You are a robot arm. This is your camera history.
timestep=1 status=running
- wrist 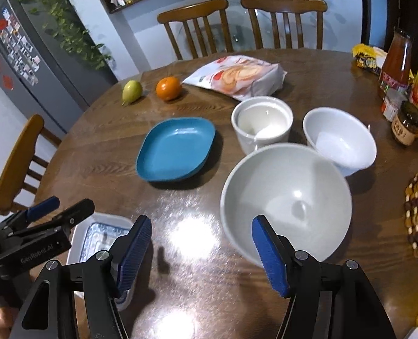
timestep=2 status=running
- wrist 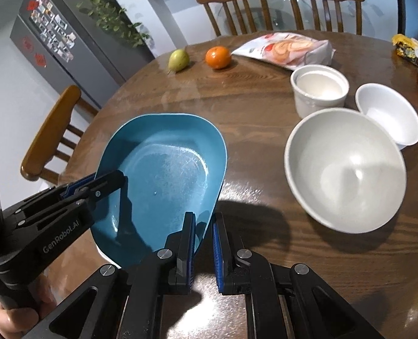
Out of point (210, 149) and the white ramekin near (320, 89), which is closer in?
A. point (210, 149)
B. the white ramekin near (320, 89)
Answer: A.
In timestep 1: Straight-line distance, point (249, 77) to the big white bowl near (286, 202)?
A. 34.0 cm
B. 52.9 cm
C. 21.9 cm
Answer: C.
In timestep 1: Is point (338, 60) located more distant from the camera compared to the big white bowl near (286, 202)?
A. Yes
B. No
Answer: A.
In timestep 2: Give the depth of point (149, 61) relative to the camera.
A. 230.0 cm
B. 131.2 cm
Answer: B.
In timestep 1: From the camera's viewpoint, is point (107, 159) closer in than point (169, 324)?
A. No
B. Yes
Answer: A.
